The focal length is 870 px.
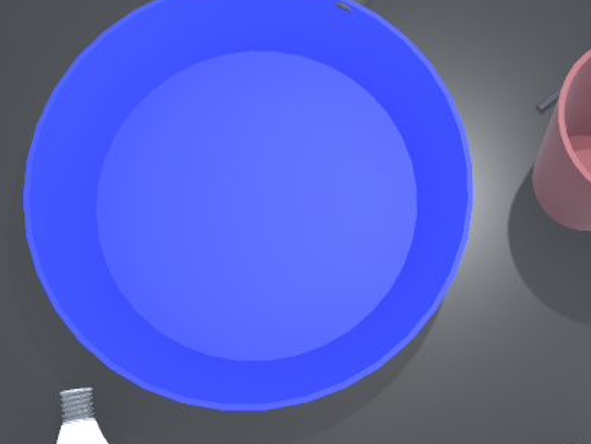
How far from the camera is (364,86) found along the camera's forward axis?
0.524 metres

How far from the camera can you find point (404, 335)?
453 millimetres

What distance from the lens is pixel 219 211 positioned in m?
0.513

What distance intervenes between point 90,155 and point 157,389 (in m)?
0.145

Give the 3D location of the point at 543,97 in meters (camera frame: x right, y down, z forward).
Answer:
(0.153, -0.076, 0.523)

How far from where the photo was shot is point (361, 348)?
47.0cm

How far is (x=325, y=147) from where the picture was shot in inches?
20.40

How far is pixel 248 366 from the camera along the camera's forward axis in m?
0.487

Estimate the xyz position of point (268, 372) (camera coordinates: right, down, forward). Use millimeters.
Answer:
(-14, 81, 480)

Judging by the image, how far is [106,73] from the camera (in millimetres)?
506

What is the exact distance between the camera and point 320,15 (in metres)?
0.506

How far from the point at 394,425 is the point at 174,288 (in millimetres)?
146

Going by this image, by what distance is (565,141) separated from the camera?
1.309ft

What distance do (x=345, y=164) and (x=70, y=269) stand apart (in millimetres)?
164

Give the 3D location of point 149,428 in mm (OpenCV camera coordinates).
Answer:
(-79, 113, 492)
